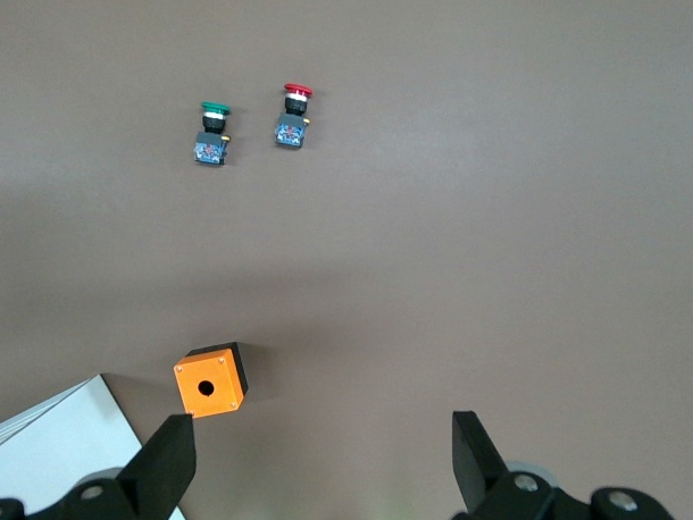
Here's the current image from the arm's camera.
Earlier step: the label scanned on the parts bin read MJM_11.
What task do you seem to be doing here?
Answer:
Possibly assembling a push-button box
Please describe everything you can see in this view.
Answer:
Two small push-button switches, one with a green top and one with a red top, lie on their sides on a plain grey-beige surface, and both have blue parts at the base. Nearer to you is an orange and black box with a round hole in its orange face, next to a white object at the left edge. Your two black gripper fingers reach in from the bottom of the view.
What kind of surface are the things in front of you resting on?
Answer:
A plain grey-beige surface
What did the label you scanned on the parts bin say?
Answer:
The label on the parts bin read MJM_11.
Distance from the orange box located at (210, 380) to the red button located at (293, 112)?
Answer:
37.6cm
